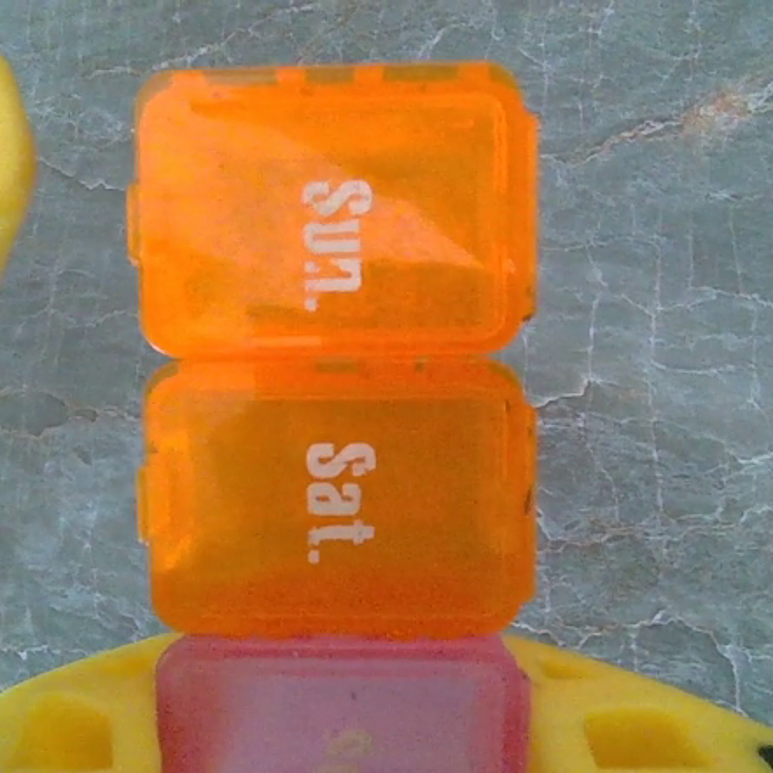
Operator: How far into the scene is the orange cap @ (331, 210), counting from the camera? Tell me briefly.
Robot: Roughly 6.7 centimetres from the viewpoint.
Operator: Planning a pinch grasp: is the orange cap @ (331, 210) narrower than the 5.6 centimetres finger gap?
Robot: Yes
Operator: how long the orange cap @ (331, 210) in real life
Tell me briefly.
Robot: around 4.1 centimetres
